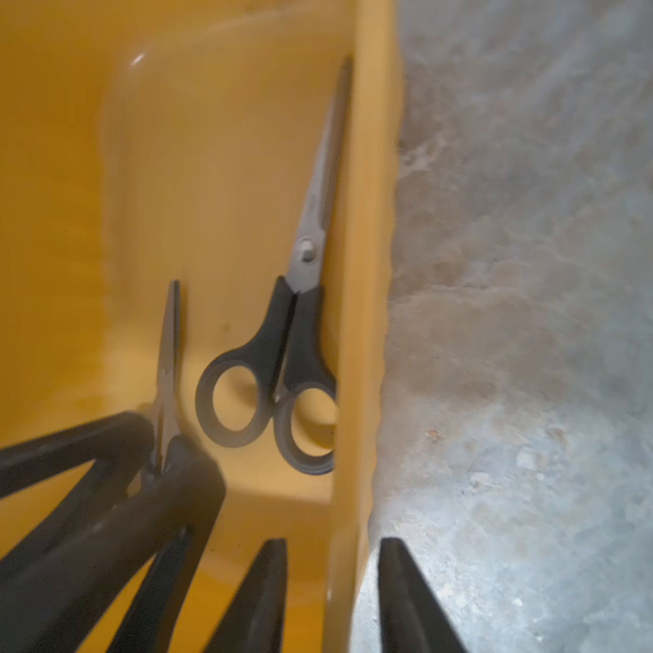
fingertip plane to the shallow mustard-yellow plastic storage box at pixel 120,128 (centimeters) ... 14.4
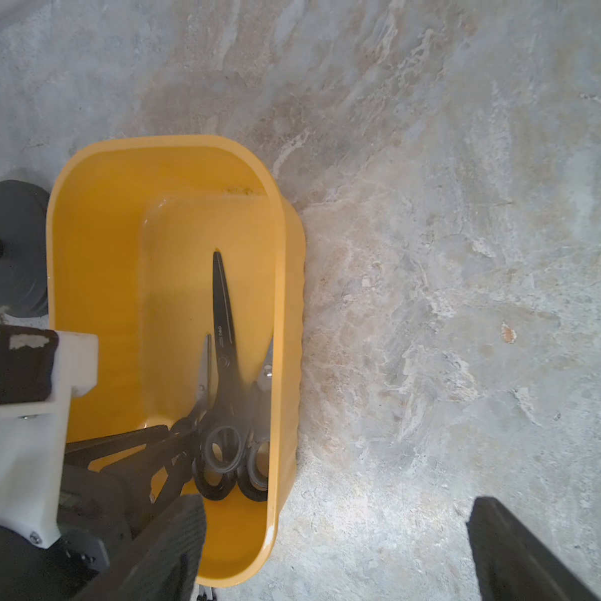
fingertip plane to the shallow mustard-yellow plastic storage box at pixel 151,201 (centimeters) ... 20.7
